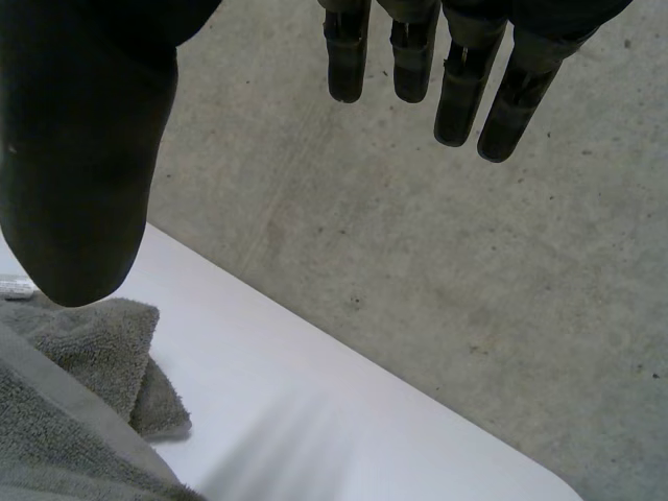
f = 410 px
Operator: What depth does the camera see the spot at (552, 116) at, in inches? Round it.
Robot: 23
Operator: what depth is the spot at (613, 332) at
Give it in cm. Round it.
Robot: 60
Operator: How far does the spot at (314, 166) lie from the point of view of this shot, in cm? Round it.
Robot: 69
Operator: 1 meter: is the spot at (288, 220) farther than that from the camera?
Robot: No.
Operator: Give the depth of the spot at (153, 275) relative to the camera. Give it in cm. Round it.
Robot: 62
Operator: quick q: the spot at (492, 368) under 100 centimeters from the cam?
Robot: Yes.
